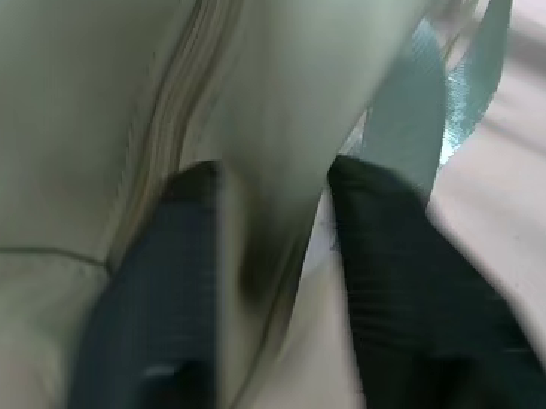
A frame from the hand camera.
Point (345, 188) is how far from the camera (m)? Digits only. 0.085
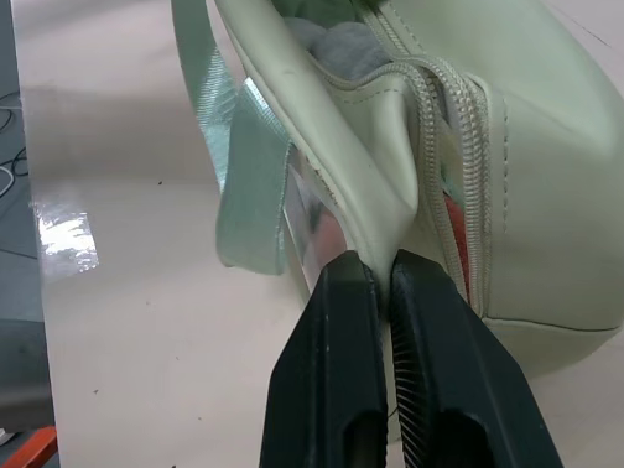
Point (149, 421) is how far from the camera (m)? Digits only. 0.214
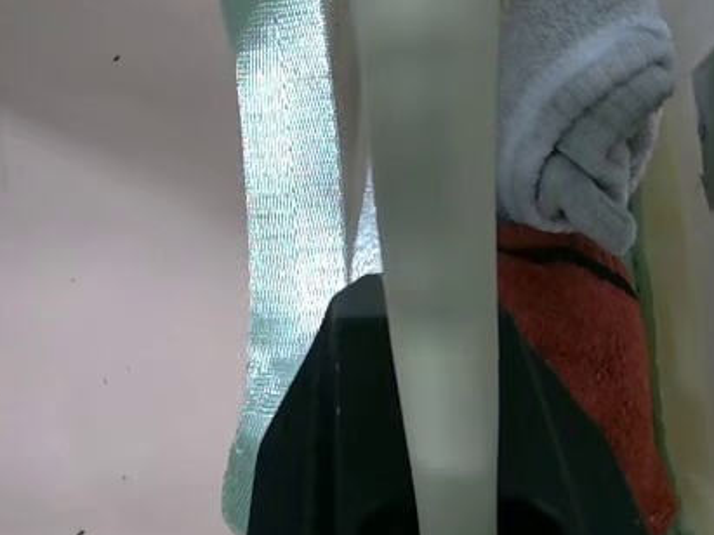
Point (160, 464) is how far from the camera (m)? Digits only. 0.218
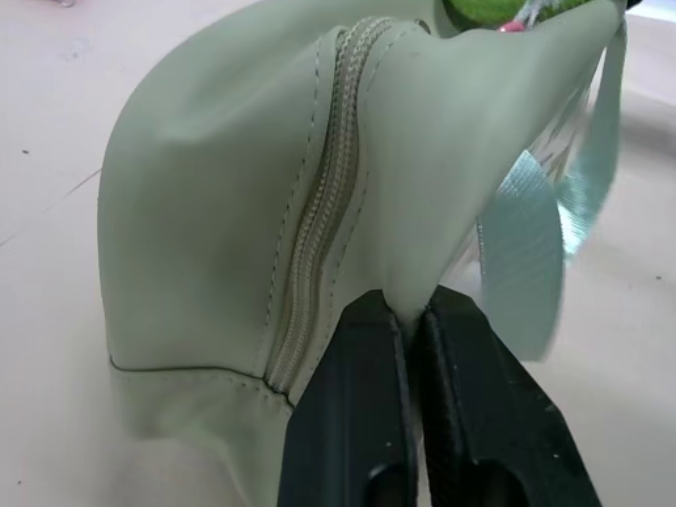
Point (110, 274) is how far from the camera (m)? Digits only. 0.122
